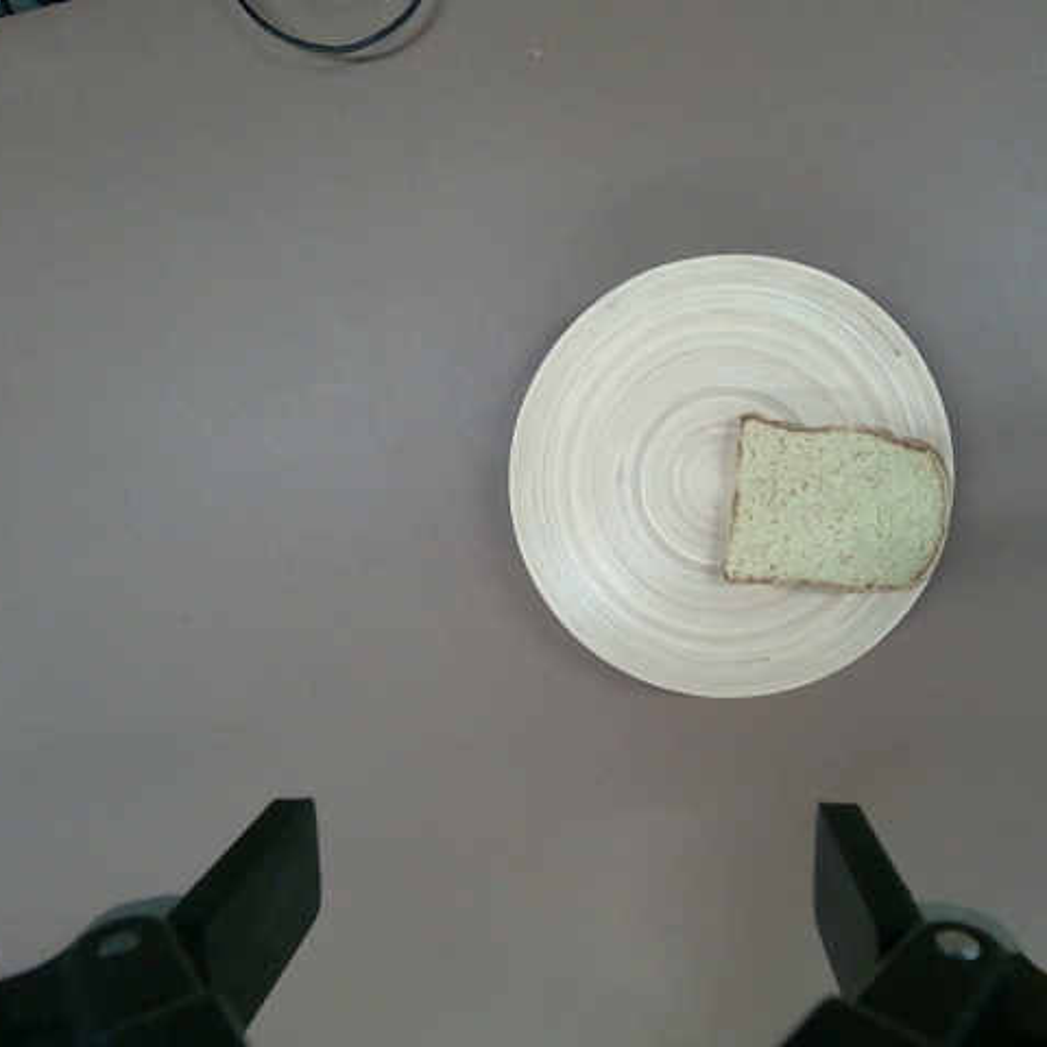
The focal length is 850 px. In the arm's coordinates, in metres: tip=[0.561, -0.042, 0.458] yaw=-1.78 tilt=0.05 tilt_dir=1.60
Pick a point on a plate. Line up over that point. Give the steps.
Plate: at (624, 437)
Spot straight below the gripper: (637, 557)
Error right in the image ≈ -0.008 m
Error up in the image ≈ 0.085 m
Image right, in the arm's axes = (cos(yaw), sin(yaw)) = (cos(-1.78), sin(-1.78)) = (-0.208, -0.978)
Image up, in the arm's axes = (-sin(yaw), cos(yaw)) = (0.978, -0.208)
Move = error right · image right + error up · image up = -0.008 · (-0.208, -0.978) + 0.085 · (0.978, -0.208) = (0.085, -0.010) m
New position = tip + move = (0.561, -0.042) + (0.085, -0.010) = (0.646, -0.052) m
Distance to move = √(0.085² + (-0.010)²) = 0.086 m
Lined up to begin with (within 0.02 m)? 0.086 ≥ 0.02, so no
